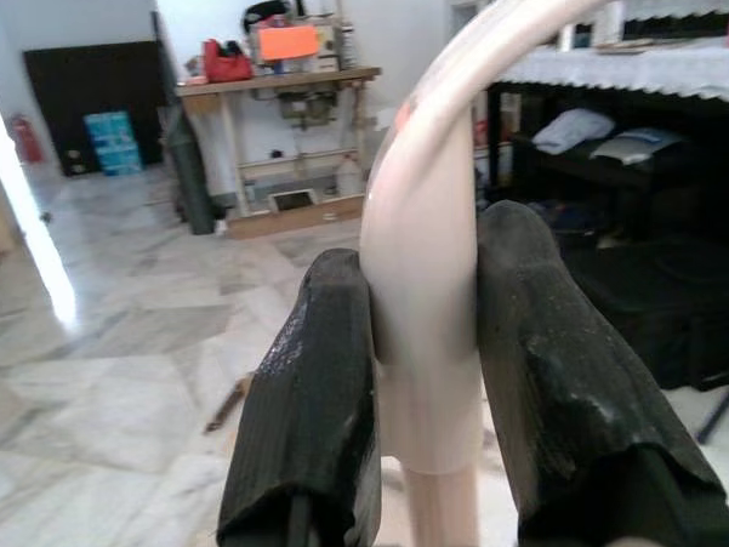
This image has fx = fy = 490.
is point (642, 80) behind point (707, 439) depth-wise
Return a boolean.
true
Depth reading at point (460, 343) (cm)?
I'd say 8.8 centimeters.
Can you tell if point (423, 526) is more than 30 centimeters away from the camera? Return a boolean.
false
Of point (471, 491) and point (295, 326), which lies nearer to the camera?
Point (295, 326), I think.
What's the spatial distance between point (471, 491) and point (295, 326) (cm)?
About 7.0 centimeters, straight-line.
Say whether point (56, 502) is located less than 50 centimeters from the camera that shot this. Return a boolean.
false
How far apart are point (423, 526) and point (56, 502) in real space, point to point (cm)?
Just about 123.1 centimeters.
